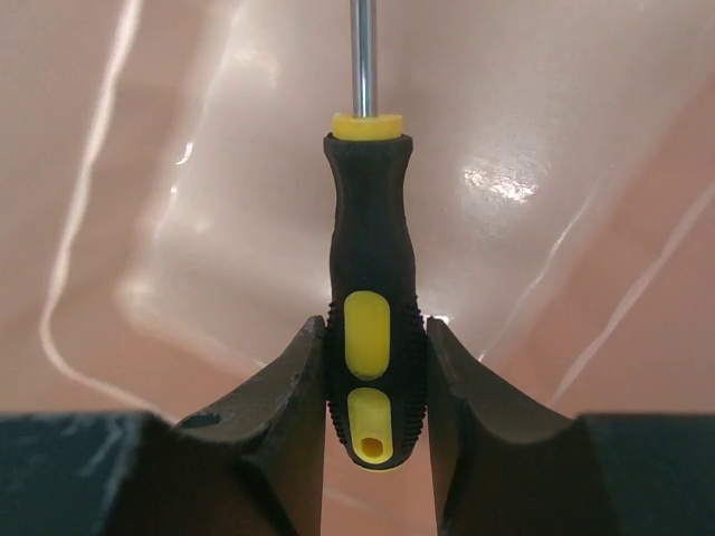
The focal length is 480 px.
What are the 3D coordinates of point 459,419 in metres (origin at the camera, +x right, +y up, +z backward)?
(0.018, -0.027, -0.085)

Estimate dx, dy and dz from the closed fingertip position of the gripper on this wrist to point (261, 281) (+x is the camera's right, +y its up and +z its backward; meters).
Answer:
(-0.050, 0.013, -0.069)

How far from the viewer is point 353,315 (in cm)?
12.6

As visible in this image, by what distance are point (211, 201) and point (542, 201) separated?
13.7cm

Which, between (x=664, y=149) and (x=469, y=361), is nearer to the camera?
(x=469, y=361)

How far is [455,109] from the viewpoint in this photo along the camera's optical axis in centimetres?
18.3

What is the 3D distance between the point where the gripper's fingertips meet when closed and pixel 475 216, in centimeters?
7.3

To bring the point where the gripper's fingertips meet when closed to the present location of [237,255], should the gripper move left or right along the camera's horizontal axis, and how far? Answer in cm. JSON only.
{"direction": "left", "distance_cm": 6.0}

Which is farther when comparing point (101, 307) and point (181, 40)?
point (101, 307)

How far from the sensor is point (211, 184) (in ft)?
0.68

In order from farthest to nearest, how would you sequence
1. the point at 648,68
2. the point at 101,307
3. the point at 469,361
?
the point at 101,307 → the point at 648,68 → the point at 469,361

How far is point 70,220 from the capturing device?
0.17 meters

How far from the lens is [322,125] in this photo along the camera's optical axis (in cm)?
19.2

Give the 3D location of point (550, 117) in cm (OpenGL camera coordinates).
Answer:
(7.3, 5.7, -17.8)

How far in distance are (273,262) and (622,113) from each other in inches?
5.99

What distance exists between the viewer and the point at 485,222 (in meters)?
0.20

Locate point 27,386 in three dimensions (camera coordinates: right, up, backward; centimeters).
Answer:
(-11.4, -4.1, -17.3)

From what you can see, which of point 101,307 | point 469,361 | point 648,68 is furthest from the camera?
point 101,307

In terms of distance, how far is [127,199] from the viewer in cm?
19.4

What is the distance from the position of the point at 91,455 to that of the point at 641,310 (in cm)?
16.2

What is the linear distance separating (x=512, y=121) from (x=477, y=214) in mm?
38

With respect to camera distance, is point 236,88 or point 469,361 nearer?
point 469,361

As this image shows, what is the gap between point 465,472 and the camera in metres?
0.08

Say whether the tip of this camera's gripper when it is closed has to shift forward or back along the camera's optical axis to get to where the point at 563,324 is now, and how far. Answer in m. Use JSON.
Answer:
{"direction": "forward", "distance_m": 0.036}

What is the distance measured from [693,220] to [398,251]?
99 mm

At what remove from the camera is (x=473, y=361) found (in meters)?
0.10

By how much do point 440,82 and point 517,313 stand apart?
10.0cm
